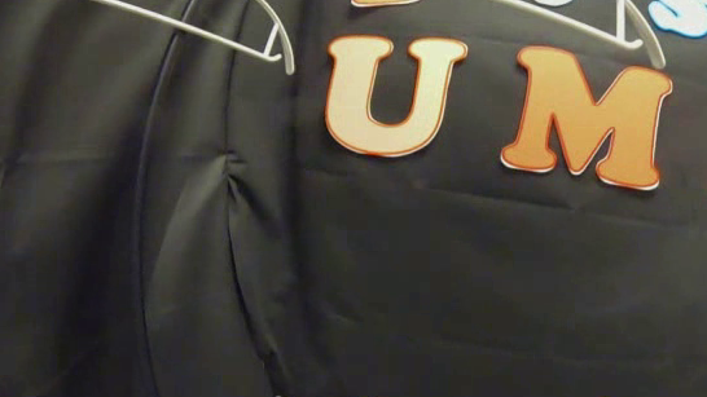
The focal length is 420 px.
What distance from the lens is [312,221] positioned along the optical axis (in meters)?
0.99

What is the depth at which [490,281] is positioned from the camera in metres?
0.83

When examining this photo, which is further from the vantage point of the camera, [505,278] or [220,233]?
[220,233]

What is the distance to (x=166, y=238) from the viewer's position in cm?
86.1

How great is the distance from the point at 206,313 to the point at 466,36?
91.7 centimetres

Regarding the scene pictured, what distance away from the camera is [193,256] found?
2.991 ft

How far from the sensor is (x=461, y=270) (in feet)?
2.80

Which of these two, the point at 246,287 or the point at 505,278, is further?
the point at 246,287

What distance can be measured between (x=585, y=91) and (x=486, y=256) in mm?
459

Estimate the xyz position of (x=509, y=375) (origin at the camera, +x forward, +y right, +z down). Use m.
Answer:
(0.808, 0.330, 0.459)

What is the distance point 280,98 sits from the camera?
3.344ft

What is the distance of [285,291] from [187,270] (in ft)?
0.92

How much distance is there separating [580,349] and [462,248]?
0.37 m

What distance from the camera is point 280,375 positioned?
102.7cm

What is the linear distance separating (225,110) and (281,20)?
29.9 centimetres

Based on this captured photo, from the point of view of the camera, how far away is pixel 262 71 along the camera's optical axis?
1.03 metres

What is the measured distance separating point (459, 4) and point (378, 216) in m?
0.58

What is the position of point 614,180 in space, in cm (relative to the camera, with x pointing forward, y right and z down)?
(71.7, 52.1, -5.0)

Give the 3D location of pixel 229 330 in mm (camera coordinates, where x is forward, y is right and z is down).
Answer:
(959, -328, 353)

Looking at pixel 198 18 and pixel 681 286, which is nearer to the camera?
pixel 681 286

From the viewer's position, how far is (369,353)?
0.94 metres
